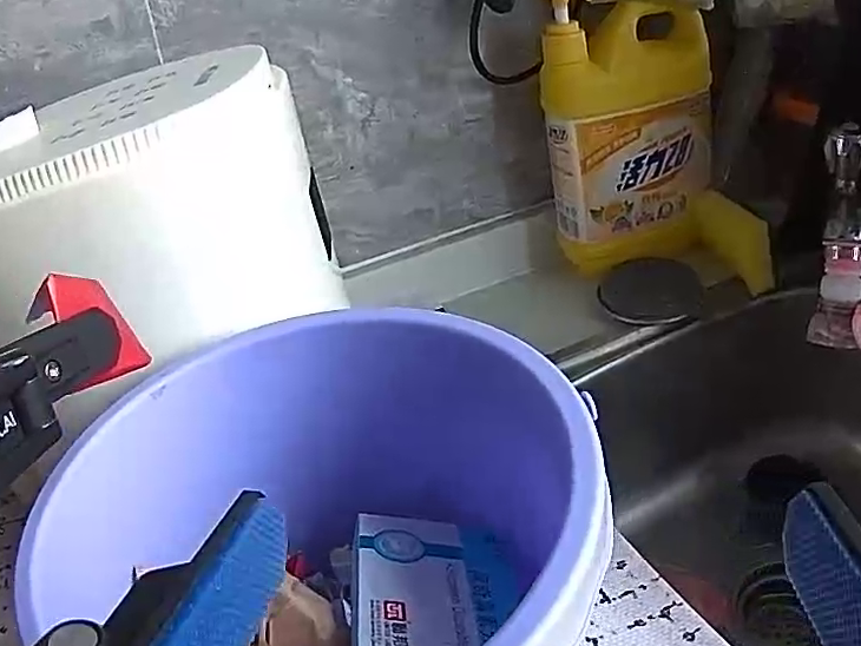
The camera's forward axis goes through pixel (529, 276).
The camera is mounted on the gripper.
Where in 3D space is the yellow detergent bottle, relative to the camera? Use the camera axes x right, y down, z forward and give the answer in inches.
2.8, -5.8, 20.9
